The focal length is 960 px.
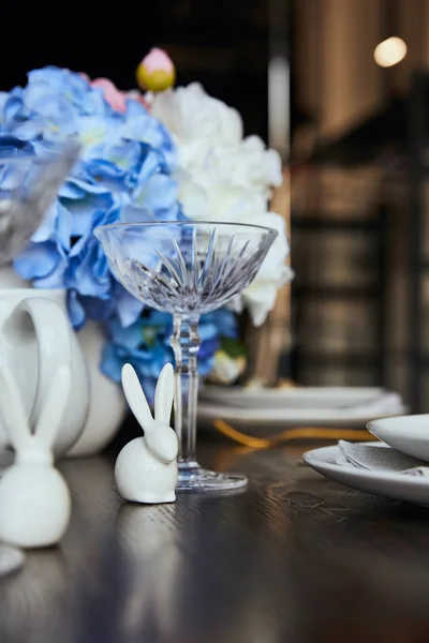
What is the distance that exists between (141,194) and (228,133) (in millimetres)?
156

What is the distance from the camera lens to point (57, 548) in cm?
48

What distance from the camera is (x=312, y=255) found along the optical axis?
5059 millimetres

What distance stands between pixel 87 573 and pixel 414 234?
13.1 feet

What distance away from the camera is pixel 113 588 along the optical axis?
1.33ft

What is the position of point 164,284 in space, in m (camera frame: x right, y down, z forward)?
(-0.03, -0.03, 0.68)

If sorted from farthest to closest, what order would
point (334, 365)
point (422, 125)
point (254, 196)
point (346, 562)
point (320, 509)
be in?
point (334, 365), point (422, 125), point (254, 196), point (320, 509), point (346, 562)

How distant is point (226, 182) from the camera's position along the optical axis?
885mm

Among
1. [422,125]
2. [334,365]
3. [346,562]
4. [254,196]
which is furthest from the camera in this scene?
[334,365]

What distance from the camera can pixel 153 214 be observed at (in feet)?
2.69

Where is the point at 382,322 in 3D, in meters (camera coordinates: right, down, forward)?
(0.84, 0.00, 4.84)

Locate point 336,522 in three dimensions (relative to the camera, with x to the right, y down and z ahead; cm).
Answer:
(7, 11, 54)

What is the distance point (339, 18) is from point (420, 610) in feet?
18.8

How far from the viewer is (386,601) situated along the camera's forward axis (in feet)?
1.26

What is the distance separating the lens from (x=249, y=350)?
3.94ft

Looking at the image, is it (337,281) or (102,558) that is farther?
(337,281)

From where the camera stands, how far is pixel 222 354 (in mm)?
1089

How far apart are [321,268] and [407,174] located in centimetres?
80

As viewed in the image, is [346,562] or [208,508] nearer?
[346,562]

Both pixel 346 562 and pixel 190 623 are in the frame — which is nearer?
pixel 190 623

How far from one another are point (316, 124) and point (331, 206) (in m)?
0.91

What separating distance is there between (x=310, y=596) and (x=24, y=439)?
0.54ft

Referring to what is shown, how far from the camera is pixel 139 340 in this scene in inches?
33.7
